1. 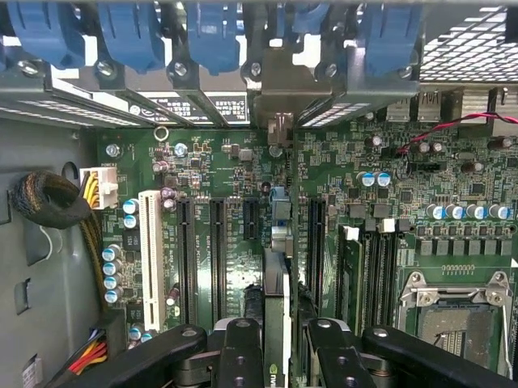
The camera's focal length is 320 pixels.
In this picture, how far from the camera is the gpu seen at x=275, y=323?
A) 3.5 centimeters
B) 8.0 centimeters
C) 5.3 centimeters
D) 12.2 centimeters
D
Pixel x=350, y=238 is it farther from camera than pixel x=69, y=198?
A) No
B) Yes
B
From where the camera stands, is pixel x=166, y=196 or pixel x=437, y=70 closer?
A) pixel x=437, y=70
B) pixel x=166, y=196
A
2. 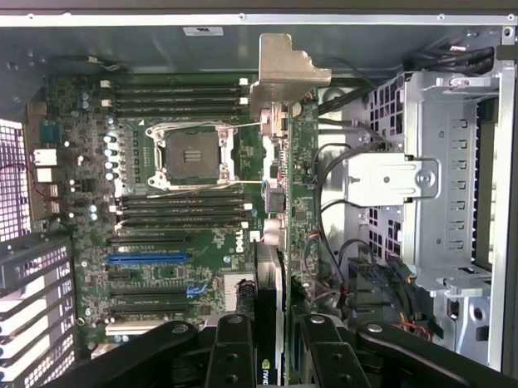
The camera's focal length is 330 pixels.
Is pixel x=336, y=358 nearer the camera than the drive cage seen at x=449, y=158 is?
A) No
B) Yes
B
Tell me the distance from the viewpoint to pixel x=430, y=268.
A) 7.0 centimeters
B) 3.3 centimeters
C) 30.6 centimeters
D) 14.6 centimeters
C
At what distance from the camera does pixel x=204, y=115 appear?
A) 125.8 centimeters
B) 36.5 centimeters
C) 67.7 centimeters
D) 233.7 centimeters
B
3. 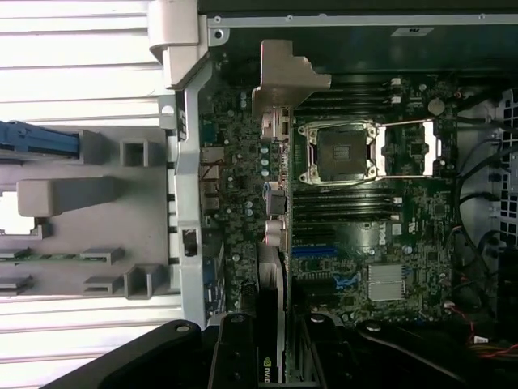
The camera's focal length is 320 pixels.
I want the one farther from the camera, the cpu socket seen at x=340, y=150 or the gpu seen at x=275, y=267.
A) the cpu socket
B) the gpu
A
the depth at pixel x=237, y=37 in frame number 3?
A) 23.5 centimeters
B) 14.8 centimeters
A
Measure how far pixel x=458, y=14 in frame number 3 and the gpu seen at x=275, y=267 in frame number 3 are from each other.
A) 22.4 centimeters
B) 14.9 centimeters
A
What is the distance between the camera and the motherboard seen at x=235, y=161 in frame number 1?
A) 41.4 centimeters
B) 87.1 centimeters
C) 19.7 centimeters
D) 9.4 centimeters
C
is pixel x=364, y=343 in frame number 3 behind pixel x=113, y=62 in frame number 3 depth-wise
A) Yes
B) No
B
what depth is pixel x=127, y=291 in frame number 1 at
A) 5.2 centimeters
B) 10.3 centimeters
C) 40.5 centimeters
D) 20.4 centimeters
D
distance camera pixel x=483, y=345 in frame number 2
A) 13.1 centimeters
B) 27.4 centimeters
B
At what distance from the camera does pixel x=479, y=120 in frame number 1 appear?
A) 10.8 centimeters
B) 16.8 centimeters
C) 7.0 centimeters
B
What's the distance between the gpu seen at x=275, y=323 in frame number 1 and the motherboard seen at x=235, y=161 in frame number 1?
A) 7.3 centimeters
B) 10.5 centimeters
B
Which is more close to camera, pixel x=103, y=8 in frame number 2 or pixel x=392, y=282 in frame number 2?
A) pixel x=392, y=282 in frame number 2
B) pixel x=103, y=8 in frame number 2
B
